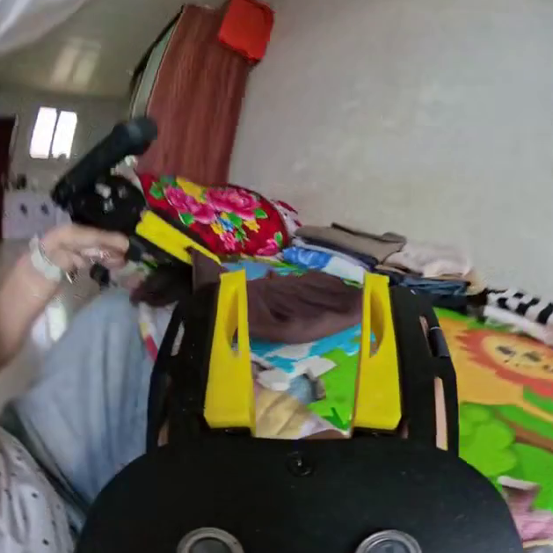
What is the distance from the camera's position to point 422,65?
1.087 metres

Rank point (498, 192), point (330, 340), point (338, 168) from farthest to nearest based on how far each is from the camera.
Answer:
point (338, 168) > point (498, 192) > point (330, 340)

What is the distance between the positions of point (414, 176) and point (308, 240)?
0.771m

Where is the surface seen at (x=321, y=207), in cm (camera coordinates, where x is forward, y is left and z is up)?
(172.1, -31.6, 49.2)

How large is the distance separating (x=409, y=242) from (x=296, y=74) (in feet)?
5.609

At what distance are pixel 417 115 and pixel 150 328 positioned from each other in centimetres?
173.9

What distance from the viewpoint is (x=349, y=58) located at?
1.408 meters

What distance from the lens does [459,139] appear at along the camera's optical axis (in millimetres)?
1054

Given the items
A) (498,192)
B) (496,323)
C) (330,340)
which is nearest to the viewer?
(330,340)

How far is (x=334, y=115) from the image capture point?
156.5 cm

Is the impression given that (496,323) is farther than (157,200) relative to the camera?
No

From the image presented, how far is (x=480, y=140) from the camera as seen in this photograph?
96.9cm

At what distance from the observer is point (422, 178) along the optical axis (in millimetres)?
1247

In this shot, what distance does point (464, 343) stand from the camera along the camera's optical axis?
1.806 ft

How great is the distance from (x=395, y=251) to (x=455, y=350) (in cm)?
74.2

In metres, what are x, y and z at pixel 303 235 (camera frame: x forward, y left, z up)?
(1.338, -0.146, 0.226)

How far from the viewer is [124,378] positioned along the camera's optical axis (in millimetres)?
499

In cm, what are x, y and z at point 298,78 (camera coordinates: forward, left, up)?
(171.9, -14.5, 167.8)

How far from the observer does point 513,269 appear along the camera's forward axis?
0.949 metres

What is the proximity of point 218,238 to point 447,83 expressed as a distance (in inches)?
65.83

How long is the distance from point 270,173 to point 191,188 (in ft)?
2.612

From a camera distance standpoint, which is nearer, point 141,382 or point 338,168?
point 141,382
